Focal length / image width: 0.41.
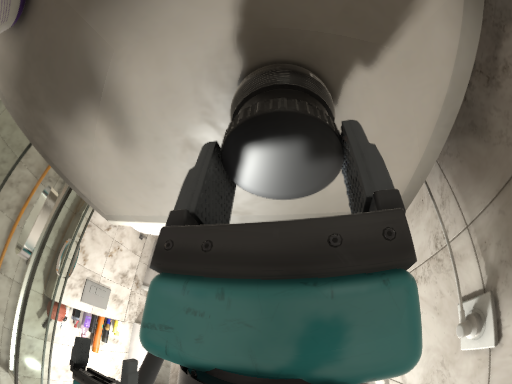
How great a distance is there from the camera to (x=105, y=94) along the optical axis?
15.2cm

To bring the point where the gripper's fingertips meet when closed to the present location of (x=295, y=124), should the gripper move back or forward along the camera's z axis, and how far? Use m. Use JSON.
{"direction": "back", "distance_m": 0.030}

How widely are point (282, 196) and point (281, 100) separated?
2.74 inches

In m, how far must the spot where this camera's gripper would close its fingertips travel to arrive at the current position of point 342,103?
0.076

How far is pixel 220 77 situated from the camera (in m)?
0.144

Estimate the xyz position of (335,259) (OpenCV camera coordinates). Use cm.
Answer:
(2.3, 2.0, 5.6)

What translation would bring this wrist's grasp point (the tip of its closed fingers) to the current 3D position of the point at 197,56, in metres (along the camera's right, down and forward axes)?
(-0.060, -0.077, 0.002)

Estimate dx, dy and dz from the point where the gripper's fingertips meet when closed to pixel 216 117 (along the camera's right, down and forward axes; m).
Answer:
(-0.052, -0.041, 0.047)

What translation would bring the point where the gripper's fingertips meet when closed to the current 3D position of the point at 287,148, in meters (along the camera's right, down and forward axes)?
(0.000, 0.001, -0.017)

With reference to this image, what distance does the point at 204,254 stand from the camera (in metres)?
0.069

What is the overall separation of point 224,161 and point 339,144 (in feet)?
0.219

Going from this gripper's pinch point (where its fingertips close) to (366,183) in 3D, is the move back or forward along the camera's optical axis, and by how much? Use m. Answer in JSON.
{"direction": "back", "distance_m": 0.052}

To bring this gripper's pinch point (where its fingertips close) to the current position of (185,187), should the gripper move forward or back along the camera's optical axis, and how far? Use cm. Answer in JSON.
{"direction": "back", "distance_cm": 2.4}

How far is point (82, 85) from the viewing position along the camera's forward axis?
140mm

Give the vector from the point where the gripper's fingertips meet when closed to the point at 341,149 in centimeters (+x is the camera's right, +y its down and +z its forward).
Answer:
(3.0, 0.1, -2.0)

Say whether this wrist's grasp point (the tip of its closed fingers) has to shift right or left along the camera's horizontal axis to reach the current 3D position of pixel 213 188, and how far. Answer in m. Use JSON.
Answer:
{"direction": "left", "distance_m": 0.040}

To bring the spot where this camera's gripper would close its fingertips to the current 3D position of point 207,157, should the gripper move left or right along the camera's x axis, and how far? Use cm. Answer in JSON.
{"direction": "left", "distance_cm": 4.4}

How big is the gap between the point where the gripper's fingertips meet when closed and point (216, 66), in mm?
84

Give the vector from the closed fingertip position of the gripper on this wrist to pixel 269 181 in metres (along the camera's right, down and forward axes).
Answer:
(-0.008, 0.018, 0.007)

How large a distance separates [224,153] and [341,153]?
0.067 m
